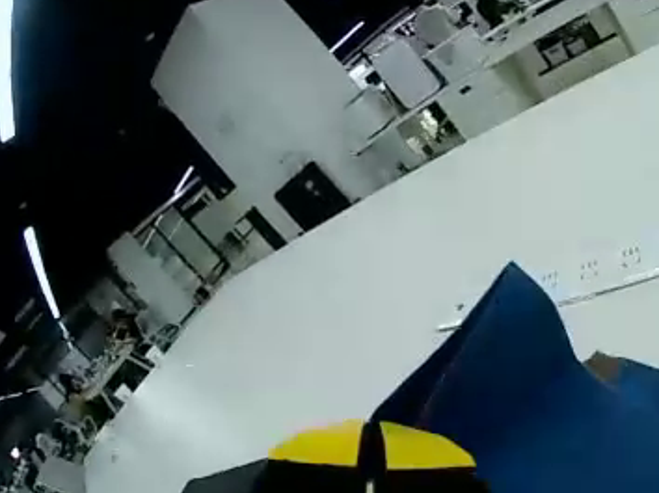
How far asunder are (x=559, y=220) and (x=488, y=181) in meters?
0.245

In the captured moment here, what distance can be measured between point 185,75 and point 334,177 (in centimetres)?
153.6

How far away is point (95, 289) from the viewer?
5.201 metres

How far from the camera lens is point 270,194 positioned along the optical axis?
3.119m

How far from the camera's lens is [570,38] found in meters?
3.314

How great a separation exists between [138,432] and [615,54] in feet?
14.369

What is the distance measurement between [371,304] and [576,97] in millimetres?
562

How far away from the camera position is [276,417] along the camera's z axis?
0.494 metres

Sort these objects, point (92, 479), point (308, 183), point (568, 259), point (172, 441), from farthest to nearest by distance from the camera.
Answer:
1. point (308, 183)
2. point (92, 479)
3. point (172, 441)
4. point (568, 259)

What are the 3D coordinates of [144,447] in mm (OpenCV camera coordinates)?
(-455, 481, 781)

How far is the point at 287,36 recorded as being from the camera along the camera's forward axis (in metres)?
2.928

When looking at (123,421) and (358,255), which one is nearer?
(358,255)

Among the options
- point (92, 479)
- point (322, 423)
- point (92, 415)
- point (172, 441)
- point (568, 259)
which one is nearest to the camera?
point (568, 259)

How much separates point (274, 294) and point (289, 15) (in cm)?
293.3

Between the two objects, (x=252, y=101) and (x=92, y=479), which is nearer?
(x=92, y=479)

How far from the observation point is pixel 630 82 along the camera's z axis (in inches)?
19.12

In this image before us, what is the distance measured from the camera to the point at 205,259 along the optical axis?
5474 mm

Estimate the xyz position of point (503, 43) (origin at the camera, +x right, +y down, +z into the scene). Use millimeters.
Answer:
(1050, -1258, 2012)

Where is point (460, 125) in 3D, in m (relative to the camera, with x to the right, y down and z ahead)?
(0.744, -0.695, 2.081)

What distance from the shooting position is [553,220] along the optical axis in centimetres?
39.3

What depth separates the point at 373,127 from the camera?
249.3 cm

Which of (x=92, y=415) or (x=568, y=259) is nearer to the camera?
(x=568, y=259)

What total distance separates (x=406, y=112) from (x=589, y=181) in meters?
2.072
